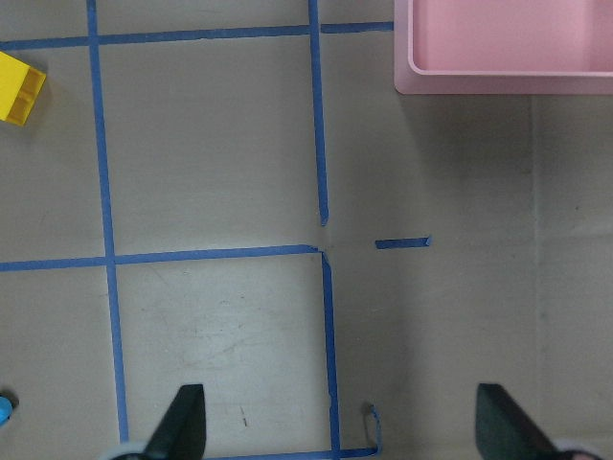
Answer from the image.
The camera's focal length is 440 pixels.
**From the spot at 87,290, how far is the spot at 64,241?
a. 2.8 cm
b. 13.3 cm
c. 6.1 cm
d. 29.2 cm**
c

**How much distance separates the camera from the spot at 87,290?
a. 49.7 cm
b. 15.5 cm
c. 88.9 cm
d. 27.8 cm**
a

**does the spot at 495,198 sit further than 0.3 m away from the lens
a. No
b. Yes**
b

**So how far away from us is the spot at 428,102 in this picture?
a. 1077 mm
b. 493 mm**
b

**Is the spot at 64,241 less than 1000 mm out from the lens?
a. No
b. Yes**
b

